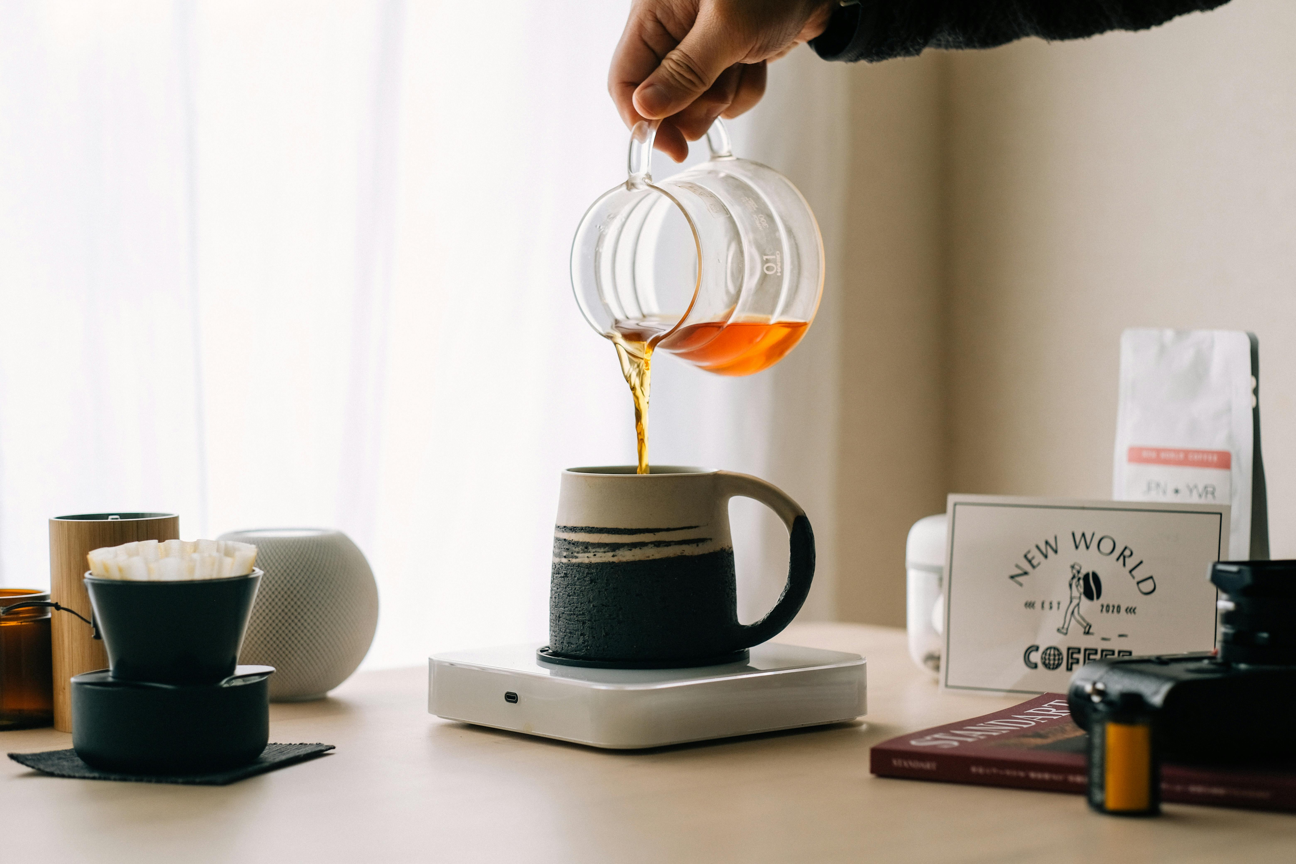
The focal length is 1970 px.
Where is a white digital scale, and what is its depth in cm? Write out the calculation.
Pixel: (646, 697)
Edges: (428, 697), (863, 693)
Apparent size = sqrt((863 - 428)^2 + (697 - 693)^2) = 435 px
Physical size ≈ 21.1 cm
Distance = focal length * physical size / apparent size = 1970 * 21.1 / 435 = 95.6 cm
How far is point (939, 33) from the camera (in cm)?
124.8
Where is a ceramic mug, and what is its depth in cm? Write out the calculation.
Pixel: (660, 566)
Edges: (551, 582), (813, 551)
Apparent size = sqrt((813 - 551)^2 + (582 - 551)^2) = 264 px
Physical size ≈ 13.0 cm
Distance = focal length * physical size / apparent size = 1970 * 13.0 / 264 = 97.0 cm
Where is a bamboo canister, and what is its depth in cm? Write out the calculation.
Pixel: (75, 596)
Edges: (55, 725), (112, 513)
Apparent size = sqrt((112 - 55)^2 + (725 - 513)^2) = 220 px
Physical size ≈ 11.1 cm
Distance = focal length * physical size / apparent size = 1970 * 11.1 / 220 = 99.4 cm
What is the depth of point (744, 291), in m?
1.03
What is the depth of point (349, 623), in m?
1.07
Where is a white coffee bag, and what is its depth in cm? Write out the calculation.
Pixel: (1192, 428)
Edges: (1161, 332), (1237, 557)
Apparent size = sqrt((1237 - 1161)^2 + (557 - 332)^2) = 237 px
Physical size ≈ 14.5 cm
Distance = focal length * physical size / apparent size = 1970 * 14.5 / 237 = 120.5 cm
